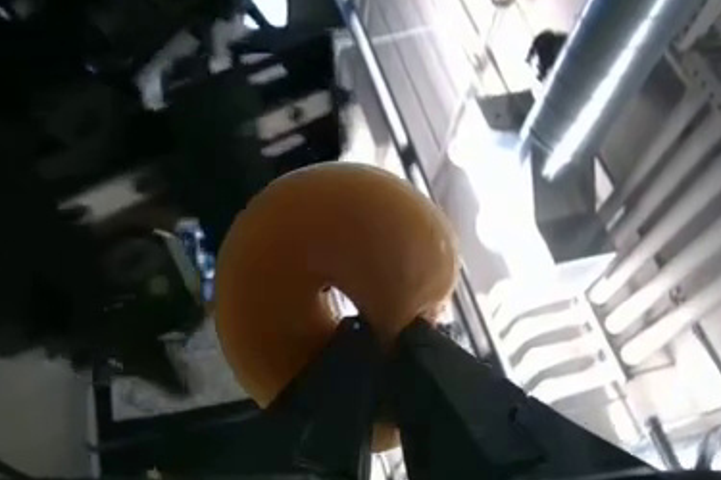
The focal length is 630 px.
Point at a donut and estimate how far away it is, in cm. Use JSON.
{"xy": [341, 229], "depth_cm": 11.0}
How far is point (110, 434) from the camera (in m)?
4.810
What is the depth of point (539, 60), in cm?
283.0
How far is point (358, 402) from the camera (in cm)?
7.4
